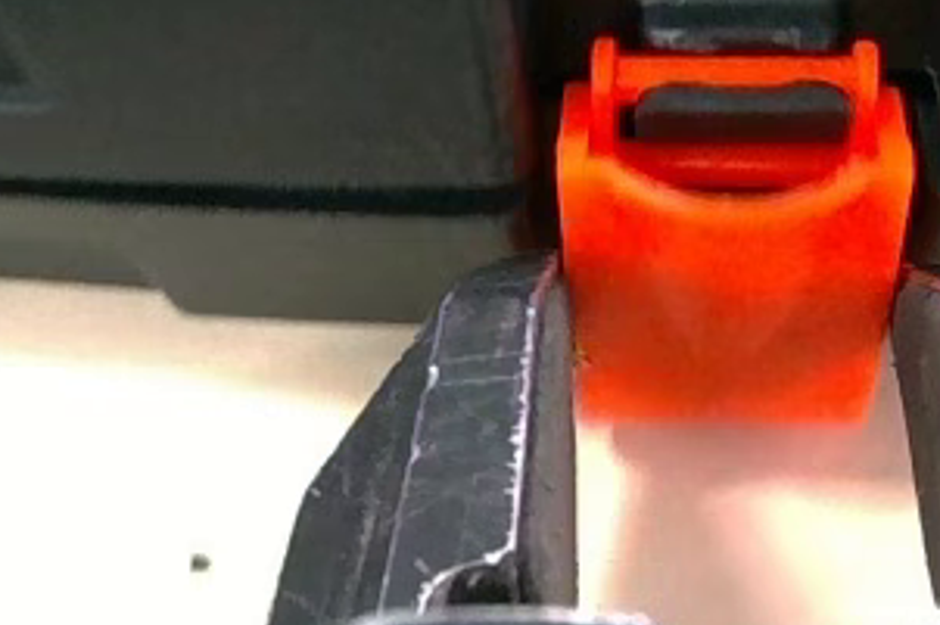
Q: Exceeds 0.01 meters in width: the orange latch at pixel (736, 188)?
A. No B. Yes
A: B. Yes
